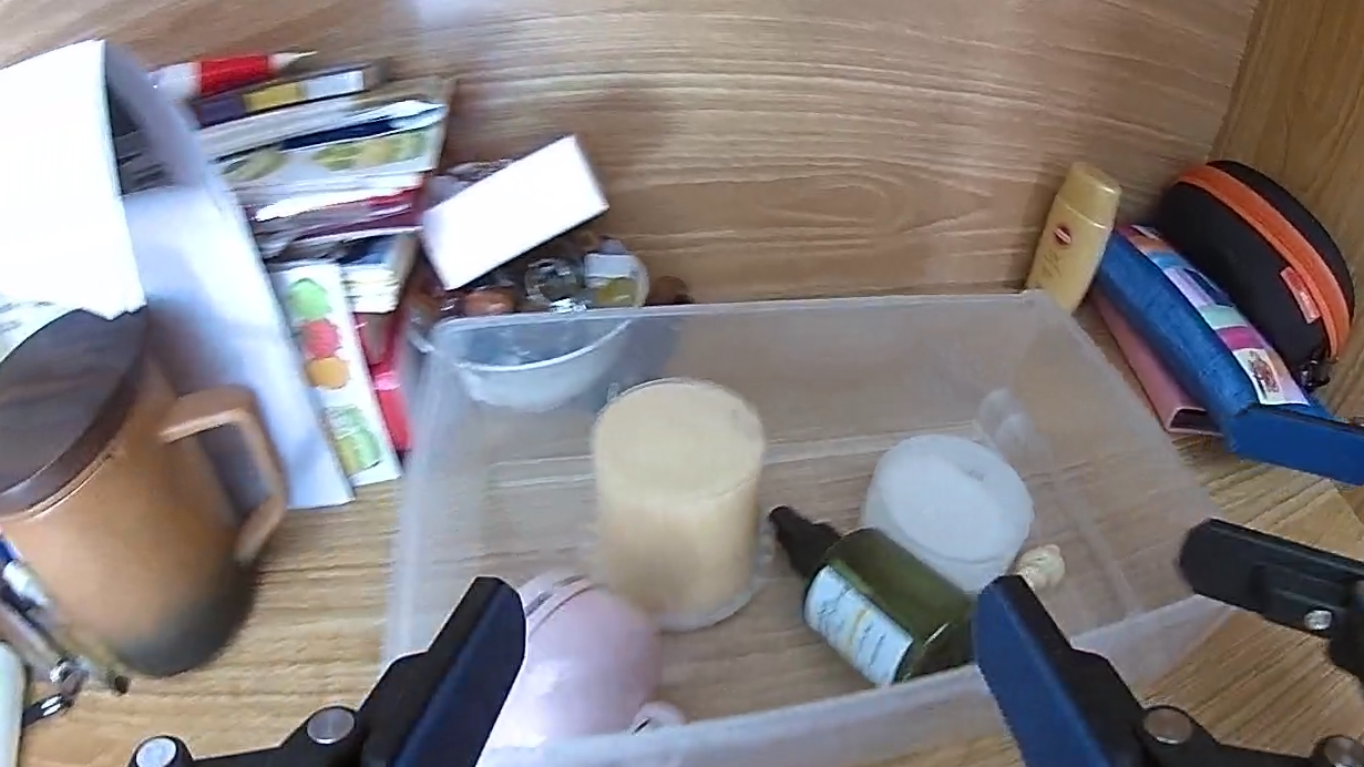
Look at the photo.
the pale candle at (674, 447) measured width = 4.8 cm
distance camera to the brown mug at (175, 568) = 16.2 cm
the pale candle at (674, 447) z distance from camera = 20.5 cm
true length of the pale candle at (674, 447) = 8.5 cm
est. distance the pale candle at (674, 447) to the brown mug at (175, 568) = 17.9 cm
